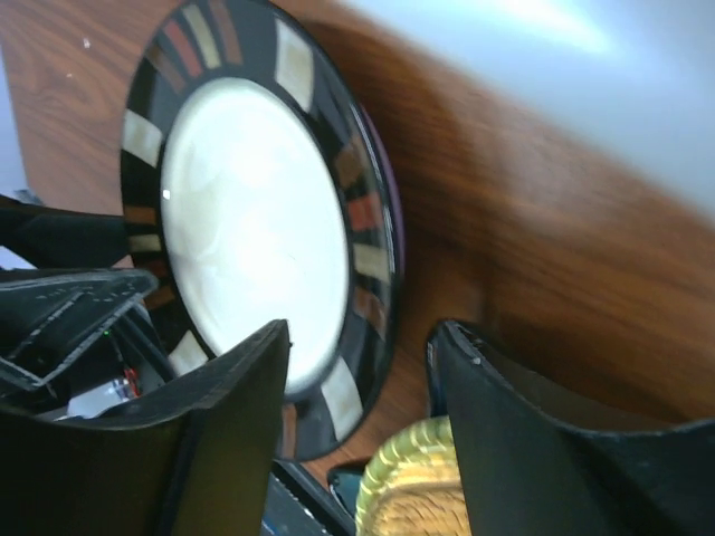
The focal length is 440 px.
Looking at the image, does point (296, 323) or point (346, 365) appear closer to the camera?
point (346, 365)

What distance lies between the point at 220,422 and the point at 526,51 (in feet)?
0.480

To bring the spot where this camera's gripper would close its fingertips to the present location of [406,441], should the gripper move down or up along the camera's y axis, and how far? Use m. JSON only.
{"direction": "down", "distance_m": 0.046}

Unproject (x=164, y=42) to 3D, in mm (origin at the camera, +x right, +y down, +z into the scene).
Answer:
(-100, -115, 215)

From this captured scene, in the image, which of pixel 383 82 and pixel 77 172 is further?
pixel 77 172

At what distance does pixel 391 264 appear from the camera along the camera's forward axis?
0.148 meters

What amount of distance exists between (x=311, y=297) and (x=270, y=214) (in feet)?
0.149

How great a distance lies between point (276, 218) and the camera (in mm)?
210

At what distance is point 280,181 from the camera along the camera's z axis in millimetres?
201

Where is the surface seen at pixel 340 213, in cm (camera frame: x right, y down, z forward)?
(-1.0, -2.4, 17.4)

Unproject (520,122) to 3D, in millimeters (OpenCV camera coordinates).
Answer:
(54, -54, 155)

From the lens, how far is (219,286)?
10.16 inches

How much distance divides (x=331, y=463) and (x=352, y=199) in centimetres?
20.9

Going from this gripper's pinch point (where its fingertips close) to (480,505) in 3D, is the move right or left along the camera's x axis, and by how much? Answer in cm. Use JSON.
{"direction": "right", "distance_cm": 2.7}

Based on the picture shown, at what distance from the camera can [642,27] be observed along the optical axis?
0.125 m

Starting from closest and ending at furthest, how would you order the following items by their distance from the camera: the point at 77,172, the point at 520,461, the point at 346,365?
the point at 520,461
the point at 346,365
the point at 77,172

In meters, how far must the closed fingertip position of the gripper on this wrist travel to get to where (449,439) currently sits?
0.051

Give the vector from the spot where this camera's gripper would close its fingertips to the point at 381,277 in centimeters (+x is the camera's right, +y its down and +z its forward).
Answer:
(0.7, -1.7, 0.4)

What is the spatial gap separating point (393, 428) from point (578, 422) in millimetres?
189

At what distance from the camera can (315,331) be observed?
0.206 meters

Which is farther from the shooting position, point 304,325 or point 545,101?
point 304,325

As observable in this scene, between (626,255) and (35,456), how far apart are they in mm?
160

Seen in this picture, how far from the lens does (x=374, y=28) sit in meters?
0.180

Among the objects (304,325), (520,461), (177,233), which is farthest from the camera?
(177,233)

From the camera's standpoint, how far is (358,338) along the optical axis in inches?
6.90

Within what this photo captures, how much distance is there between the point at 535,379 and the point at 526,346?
0.090 m

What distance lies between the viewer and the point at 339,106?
0.495 ft
